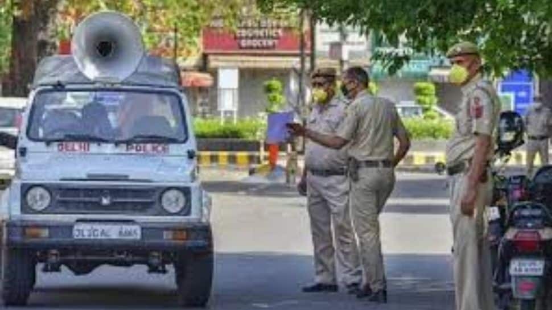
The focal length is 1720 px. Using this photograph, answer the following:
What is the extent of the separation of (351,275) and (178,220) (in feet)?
8.00

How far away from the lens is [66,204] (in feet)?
44.1

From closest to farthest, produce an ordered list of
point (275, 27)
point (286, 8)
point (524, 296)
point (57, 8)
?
point (524, 296) → point (286, 8) → point (57, 8) → point (275, 27)

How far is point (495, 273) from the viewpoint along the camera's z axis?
12.3 meters

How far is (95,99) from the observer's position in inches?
571

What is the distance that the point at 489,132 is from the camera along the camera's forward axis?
11.5 m

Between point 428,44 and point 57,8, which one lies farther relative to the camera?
point 57,8

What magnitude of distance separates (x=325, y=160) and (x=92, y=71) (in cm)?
224

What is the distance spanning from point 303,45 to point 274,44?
20902mm

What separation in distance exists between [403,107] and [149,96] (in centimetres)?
4265

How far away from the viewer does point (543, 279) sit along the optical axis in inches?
427

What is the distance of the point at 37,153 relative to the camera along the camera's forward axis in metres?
13.9

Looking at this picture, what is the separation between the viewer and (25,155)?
45.6ft

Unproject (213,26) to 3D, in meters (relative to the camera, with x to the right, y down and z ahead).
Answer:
(-1.59, -3.28, 43.97)

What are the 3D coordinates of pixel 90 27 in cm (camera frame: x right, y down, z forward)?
(-161, -111, 1492)

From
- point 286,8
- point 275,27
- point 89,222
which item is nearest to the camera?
point 89,222

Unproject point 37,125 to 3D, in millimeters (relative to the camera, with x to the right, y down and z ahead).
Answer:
(-1979, -241, 14312)

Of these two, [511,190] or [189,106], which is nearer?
[511,190]

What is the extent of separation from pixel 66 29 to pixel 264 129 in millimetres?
6739

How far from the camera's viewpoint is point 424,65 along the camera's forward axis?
201ft

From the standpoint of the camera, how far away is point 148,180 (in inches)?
537

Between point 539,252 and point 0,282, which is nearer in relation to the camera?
point 539,252

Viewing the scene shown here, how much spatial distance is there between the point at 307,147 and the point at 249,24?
47.2 metres
